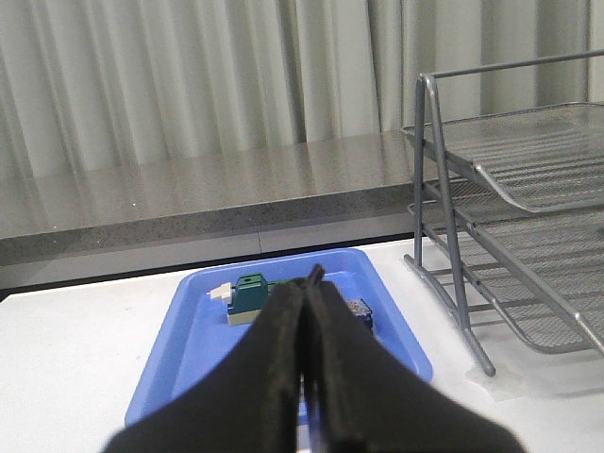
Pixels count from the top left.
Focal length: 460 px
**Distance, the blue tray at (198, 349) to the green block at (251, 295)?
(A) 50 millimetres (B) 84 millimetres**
B

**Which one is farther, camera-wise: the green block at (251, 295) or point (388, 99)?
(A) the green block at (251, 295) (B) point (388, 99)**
B

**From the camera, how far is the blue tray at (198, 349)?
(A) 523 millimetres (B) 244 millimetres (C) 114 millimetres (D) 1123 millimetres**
A

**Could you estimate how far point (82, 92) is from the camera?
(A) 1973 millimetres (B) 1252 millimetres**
B

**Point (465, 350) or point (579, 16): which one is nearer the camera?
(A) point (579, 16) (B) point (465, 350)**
B

